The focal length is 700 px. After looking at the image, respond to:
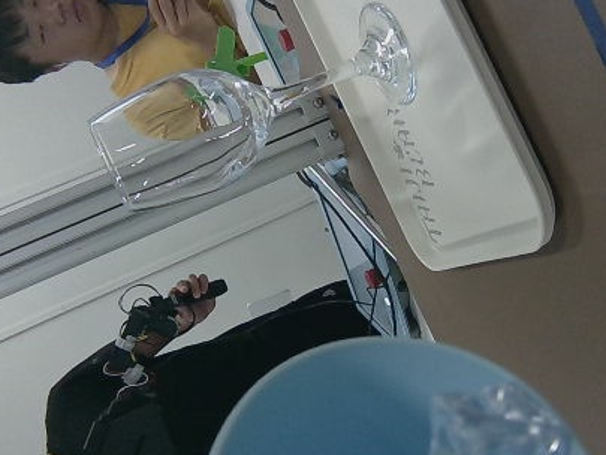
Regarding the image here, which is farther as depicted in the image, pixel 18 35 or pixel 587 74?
pixel 18 35

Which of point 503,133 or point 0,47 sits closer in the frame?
point 503,133

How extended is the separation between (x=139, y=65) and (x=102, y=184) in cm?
98.4

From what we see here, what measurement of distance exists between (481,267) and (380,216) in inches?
6.81

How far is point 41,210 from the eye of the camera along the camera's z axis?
59.7cm

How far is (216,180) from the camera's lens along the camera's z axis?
0.436 m

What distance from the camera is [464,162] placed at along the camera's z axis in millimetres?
424

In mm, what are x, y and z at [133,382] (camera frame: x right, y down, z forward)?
(-292, 268, 1219)

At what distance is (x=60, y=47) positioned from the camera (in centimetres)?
144.0

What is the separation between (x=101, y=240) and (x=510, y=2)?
0.411 meters

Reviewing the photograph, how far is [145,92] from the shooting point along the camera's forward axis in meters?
0.413

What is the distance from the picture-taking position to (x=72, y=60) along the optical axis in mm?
1493

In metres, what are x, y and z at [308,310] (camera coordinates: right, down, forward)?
(0.014, 0.195, 1.629)

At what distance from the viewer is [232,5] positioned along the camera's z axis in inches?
52.22

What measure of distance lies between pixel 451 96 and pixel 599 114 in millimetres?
125

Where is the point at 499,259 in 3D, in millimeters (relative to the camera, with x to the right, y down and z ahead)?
(126, 21, 442)

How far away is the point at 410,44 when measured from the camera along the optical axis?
0.426 meters

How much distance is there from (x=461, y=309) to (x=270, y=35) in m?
0.623

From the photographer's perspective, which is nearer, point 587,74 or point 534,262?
point 587,74

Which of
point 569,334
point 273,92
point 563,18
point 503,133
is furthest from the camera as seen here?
point 273,92

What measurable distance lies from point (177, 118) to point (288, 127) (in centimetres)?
22.8

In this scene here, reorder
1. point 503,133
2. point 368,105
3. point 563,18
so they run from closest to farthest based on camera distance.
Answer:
point 563,18, point 503,133, point 368,105

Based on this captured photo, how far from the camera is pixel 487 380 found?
0.191m
